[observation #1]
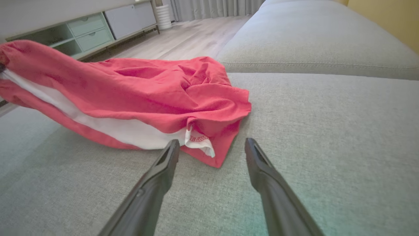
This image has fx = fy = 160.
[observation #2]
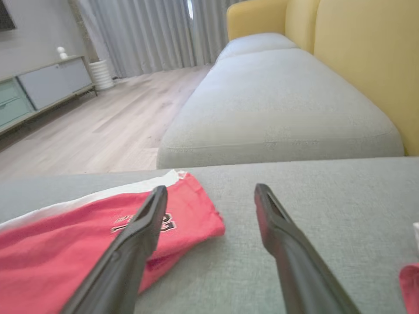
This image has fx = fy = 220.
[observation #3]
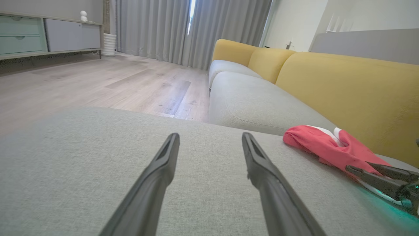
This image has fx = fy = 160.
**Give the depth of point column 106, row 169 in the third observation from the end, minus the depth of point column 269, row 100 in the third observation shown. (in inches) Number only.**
-23.6

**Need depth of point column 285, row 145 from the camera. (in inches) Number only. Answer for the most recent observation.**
14.8

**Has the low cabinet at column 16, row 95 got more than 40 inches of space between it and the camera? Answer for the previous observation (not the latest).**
Yes.

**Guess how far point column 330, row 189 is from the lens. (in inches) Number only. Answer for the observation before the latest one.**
10.1

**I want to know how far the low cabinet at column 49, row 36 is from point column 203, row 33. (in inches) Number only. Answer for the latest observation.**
96.0

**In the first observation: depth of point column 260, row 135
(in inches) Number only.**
6.7

